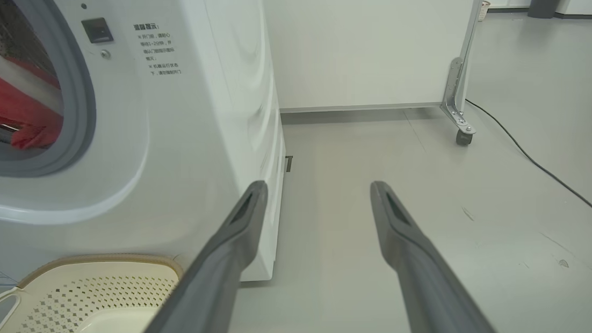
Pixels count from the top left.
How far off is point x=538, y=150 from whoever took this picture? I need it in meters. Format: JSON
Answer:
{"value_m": 0.765}
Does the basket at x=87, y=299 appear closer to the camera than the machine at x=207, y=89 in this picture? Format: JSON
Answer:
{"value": false}
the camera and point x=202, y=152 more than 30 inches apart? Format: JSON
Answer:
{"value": false}
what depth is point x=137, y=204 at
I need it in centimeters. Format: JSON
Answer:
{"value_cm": 36.1}
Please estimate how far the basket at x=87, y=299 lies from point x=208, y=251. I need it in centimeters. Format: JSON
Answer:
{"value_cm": 57.2}
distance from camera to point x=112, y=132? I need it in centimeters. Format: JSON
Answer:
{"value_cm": 31.8}
